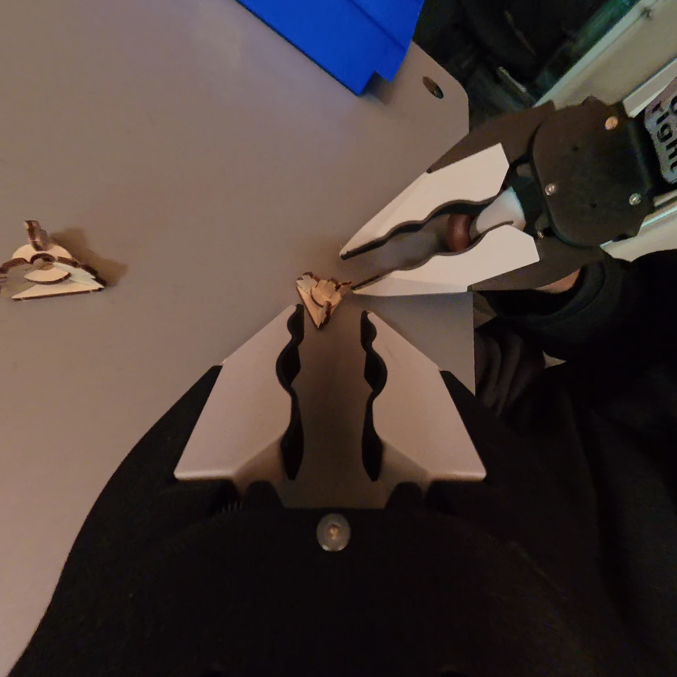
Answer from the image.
How far from the camera would you say the point at 28,555 is?
a: 92mm
b: 237mm
c: 381mm
d: 148mm
=> a
Check which of the point at 518,2 and the point at 559,60 is farther from the camera.
a: the point at 518,2
b: the point at 559,60
=> b
Length of the straight line joining the point at 291,489 and the point at 559,60?
a: 8189mm
b: 4616mm
c: 14525mm
d: 2602mm
=> b
How far off is the point at 521,414 from whoever took this picture?
a: 296mm
b: 193mm
=> a
